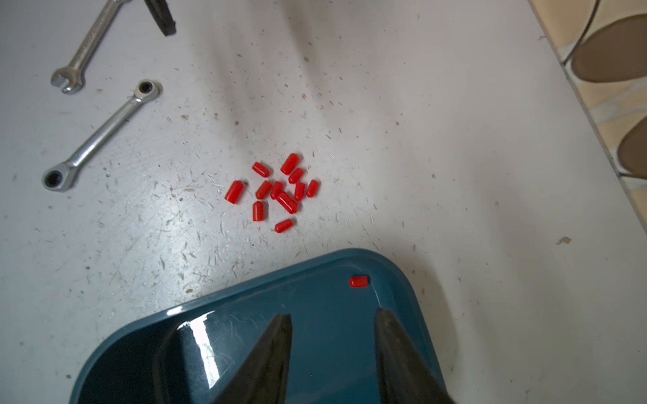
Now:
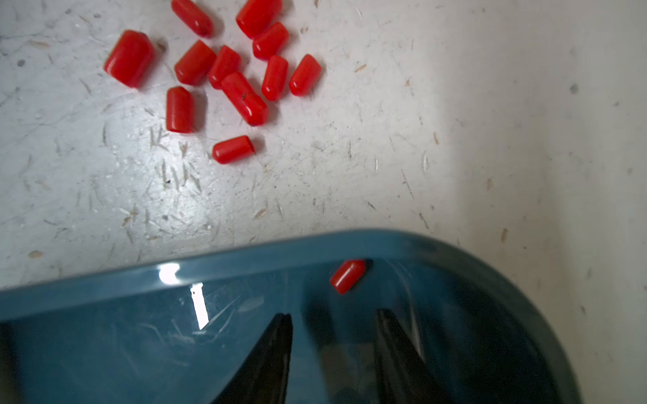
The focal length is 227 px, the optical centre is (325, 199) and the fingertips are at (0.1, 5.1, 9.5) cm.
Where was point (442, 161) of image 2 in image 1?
[379, 217]
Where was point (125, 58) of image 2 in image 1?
[234, 191]
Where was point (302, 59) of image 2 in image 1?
[310, 180]
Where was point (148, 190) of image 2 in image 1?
[243, 250]
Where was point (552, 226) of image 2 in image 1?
[435, 240]
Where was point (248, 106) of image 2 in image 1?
[288, 205]
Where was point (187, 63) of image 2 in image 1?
[261, 190]
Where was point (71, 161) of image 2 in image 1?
[205, 242]
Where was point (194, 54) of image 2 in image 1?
[263, 186]
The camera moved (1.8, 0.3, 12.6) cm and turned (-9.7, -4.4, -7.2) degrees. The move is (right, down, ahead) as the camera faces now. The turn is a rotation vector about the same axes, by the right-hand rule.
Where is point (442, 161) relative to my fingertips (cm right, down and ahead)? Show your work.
Same point in image 1: (379, 217)
Lens distortion: small
Without the rotation = (379, 217) rotated by (9.7, 4.4, 7.2) degrees = (397, 186)
Disparity in x = 397 − 442 = -45 px
Pixels from centre = 397 − 325 = 72 px
Depth = (focal length × move right − pixels from centre × move ahead) ÷ disparity = (227 × 1.8 − 72 × 12.6) ÷ (-45) = (408.6 − 907.2) ÷ (-45) = -498.6 ÷ (-45) = 11.1 cm
Right of the camera ≈ 5.7 cm
Down from the camera ≈ -1.7 cm
Offset = (right, down, depth) − fingertips = (5.7, -1.7, 11.1) − (0.1, 5.1, 9.5) = (5.6, -6.8, 1.6) cm
Would the fingertips close on that exact spot? no
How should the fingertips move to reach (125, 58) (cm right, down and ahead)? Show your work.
Same point in image 1: (234, 191)
Lens distortion: small
Without the rotation = (234, 191) rotated by (9.7, 4.4, 7.2) degrees = (256, 142)
Disparity in x = 256 − 125 = 131 px
Pixels from centre = 256 − 325 = -69 px
Depth = (focal length × move right − pixels from centre × move ahead) ÷ disparity = (227 × 1.8 − (-69) × 12.6) ÷ 131 = (408.6 − (-869.4)) ÷ 131 = 1278 ÷ 131 = 9.8 cm
Right of the camera ≈ -8.7 cm
Down from the camera ≈ -5.7 cm
Offset = (right, down, depth) − fingertips = (-8.7, -5.7, 9.8) − (0.1, 5.1, 9.5) = (-8.8, -10.8, 0.3) cm
Would the fingertips close on that exact spot? no
